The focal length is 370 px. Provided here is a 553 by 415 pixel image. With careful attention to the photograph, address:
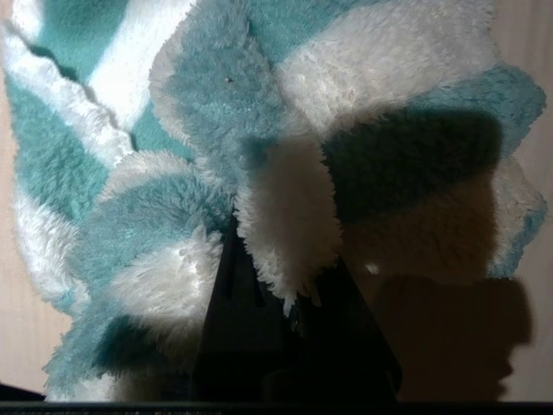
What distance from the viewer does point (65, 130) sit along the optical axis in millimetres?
136

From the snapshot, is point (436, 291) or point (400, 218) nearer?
point (400, 218)

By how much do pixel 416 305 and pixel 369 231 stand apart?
0.061 metres

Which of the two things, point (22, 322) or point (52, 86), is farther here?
point (22, 322)

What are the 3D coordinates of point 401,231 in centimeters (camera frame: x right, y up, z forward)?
(4.5, -0.9, 14.1)

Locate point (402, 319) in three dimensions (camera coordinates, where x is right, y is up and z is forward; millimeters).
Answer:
(58, -52, 177)

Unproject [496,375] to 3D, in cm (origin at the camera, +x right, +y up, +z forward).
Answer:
(10.3, -7.9, 18.2)

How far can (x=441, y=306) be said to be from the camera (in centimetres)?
17.5

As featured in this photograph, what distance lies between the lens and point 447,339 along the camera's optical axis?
0.179 metres

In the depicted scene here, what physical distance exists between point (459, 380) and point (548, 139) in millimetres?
115

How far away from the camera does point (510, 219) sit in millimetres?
142

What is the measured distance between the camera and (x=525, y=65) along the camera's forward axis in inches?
5.77

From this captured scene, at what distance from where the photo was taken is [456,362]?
0.181m

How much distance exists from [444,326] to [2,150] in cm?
23.7

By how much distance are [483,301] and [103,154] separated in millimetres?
174

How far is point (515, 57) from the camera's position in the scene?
14.6 centimetres

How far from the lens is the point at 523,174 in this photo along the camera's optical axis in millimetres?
153

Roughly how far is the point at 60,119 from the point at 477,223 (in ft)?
0.529

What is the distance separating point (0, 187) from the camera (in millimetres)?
185

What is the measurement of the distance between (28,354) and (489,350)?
23.9cm

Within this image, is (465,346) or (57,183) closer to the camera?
(57,183)
